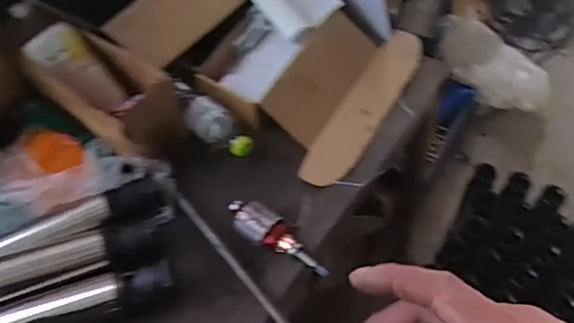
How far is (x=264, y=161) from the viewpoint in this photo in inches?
34.47

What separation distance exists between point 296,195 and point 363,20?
350 mm

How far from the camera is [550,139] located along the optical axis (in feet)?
6.09

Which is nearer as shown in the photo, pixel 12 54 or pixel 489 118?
pixel 12 54

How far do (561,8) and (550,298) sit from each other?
1419 millimetres

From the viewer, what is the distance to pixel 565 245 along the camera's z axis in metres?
1.12

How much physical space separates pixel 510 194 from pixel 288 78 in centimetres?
65.8

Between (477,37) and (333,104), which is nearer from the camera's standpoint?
(333,104)

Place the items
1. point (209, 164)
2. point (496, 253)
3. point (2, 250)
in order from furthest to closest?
point (496, 253) → point (209, 164) → point (2, 250)

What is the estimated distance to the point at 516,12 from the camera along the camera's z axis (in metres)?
2.10

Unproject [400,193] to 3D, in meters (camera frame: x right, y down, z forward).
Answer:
(0.293, 0.082, 1.339)

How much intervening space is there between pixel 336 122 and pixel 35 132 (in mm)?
493

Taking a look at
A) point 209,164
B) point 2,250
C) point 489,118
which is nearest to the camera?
point 2,250

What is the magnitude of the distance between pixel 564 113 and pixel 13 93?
176.2 centimetres

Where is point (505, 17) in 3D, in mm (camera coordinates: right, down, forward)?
(886, -581, 2117)

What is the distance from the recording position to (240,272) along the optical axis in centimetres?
74.4

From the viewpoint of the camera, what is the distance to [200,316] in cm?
72.1

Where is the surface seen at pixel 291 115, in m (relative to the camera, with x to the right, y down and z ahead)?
(0.009, -0.075, 0.871)

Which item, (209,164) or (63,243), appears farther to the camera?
(209,164)

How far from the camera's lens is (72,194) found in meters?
0.76

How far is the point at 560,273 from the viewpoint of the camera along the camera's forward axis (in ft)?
3.58

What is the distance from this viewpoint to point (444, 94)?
1.57 m

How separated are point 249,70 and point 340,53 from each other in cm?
16.8
